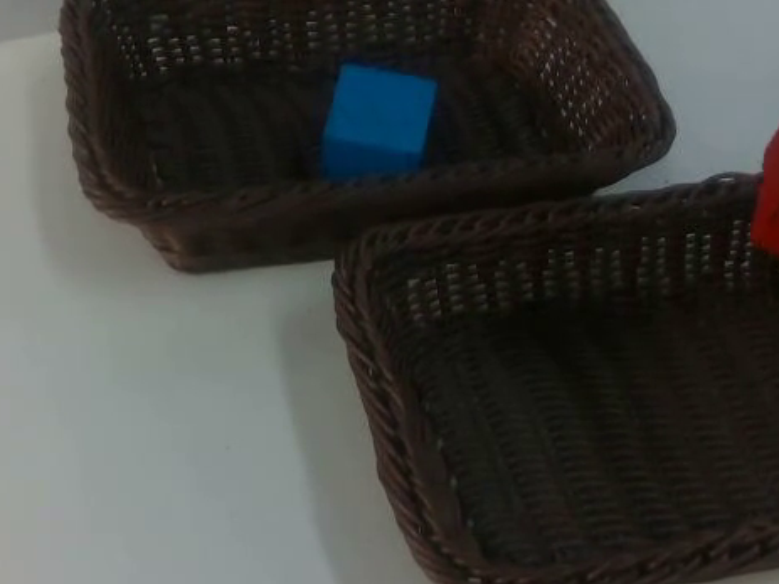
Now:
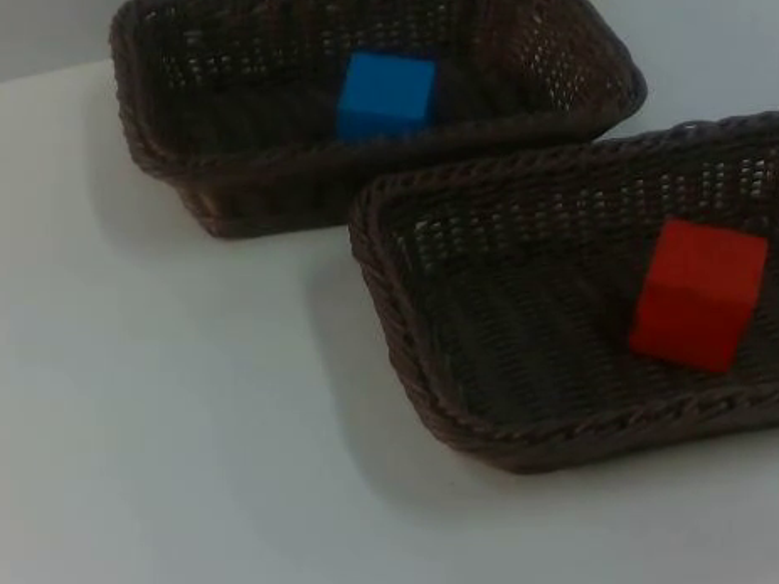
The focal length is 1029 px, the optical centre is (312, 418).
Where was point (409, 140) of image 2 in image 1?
[406, 183]
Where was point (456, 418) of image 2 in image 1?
[454, 558]
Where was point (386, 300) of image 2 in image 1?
[375, 393]
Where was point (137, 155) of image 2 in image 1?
[89, 188]
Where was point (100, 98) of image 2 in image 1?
[48, 81]
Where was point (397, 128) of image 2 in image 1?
[391, 160]
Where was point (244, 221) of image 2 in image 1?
[212, 257]
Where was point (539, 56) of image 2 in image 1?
[550, 65]
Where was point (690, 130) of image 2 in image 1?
[724, 185]
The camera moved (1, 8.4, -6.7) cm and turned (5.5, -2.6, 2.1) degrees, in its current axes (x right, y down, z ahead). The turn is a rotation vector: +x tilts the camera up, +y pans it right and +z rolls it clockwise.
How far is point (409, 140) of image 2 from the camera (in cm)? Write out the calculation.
In image 1: (406, 183)
Lens distortion: small
With the camera's turn undone = (406, 183) rotated by (-5.5, 2.6, -2.1) degrees = (445, 280)
Disparity in y = 280 − 140 = 140 px
Pixels from centre = 280 − 418 = -138 px
Depth = (focal length × move down − pixels from centre × move ahead) / disparity = (1029 × 8.4 − (-138) × (-6.7)) / 140 = (8643.6 − 924.6) / 140 = 7719 / 140 = 55.1 cm
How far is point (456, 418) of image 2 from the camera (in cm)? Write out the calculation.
In image 1: (454, 558)
Lens distortion: small
With the camera's turn undone = (454, 558) rotated by (-5.5, 2.6, -2.1) degrees = (512, 655)
Disparity in y = 655 − 418 = 237 px
Pixels from centre = 655 − 418 = 237 px
Depth = (focal length × move down − pixels from centre × move ahead) / disparity = (1029 × 8.4 − 237 × (-6.7)) / 237 = (8643.6 − (-1587.9)) / 237 = 10231.5 / 237 = 43.2 cm
